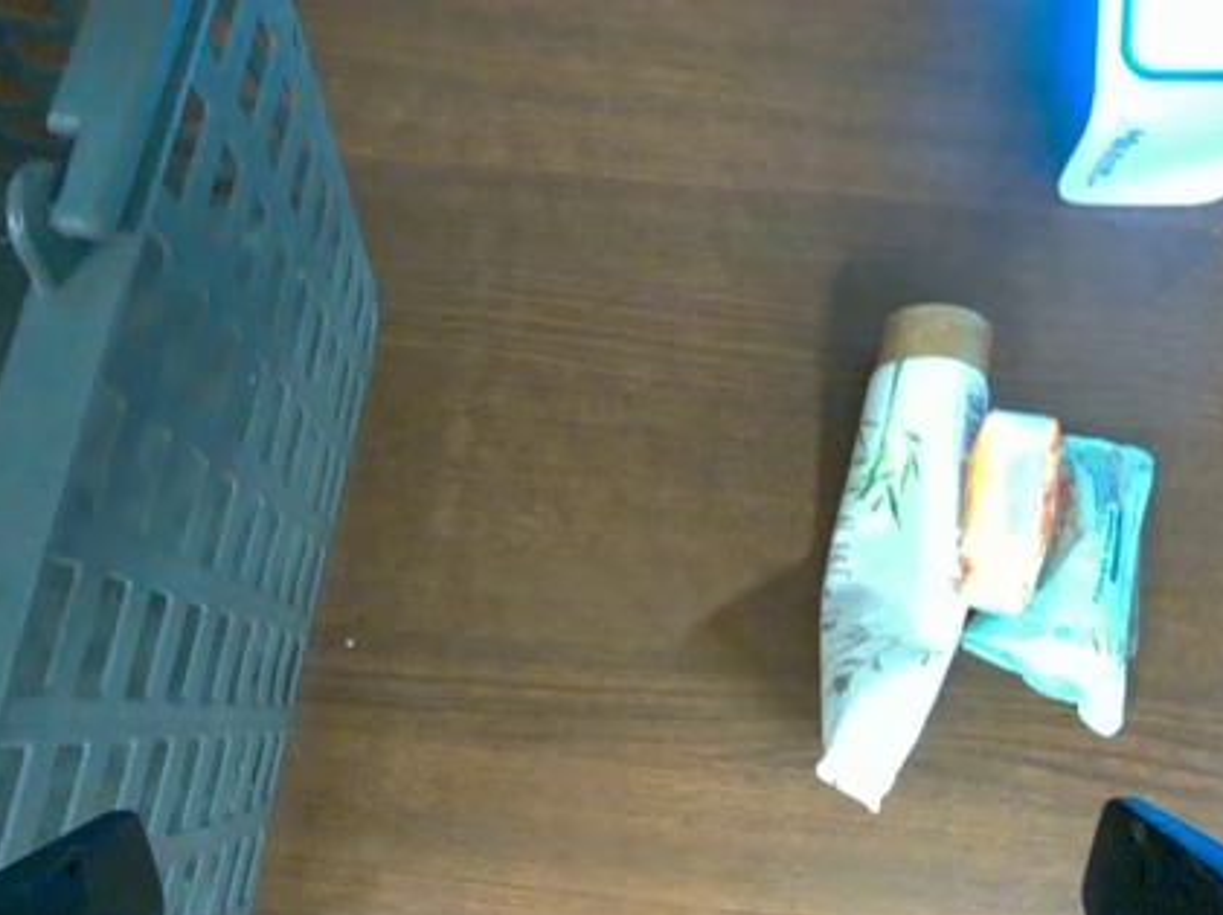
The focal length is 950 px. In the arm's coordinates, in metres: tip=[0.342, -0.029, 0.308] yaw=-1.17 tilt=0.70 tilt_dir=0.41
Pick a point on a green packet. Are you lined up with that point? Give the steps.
Green packet: at (1064, 643)
Going straight down, the gripper lands at: (632, 786)
Gap right in the picture ≈ 0.173 m
Gap up in the picture ≈ 0.057 m
Picture right, in the arm's axes = (cos(yaw), sin(yaw)) = (cos(-1.17), sin(-1.17)) = (0.390, -0.921)
Picture up, in the arm's axes = (-sin(yaw), cos(yaw)) = (0.921, 0.390)
Move = gap right × picture right + gap up × picture up = 0.173 × (0.390, -0.921) + 0.057 × (0.921, 0.390) = (0.120, -0.137) m
New position = tip + move = (0.342, -0.029) + (0.120, -0.137) = (0.462, -0.166) m
Distance to move = √(0.120² + (-0.137)²) = 0.182 m
Lined up (within 0.02 m)? 0.182 ≥ 0.02, so no
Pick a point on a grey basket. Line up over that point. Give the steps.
Grey basket: at (120, 190)
Going straight down, the gripper lands at: (632, 786)
Gap right in the picture ≈ -0.095 m
Gap up in the picture ≈ 0.112 m
Picture right, in the arm's axes = (cos(yaw), sin(yaw)) = (cos(-1.17), sin(-1.17)) = (0.390, -0.921)
Picture up, in the arm's axes = (-sin(yaw), cos(yaw)) = (0.921, 0.390)
Move = gap right × picture right + gap up × picture up = -0.095 × (0.390, -0.921) + 0.112 × (0.921, 0.390) = (0.066, 0.131) m
New position = tip + move = (0.342, -0.029) + (0.066, 0.131) = (0.408, 0.102) m
Distance to move = √(0.066² + 0.131²) = 0.147 m
Lined up already (within 0.02 m)? 0.147 ≥ 0.02, so no
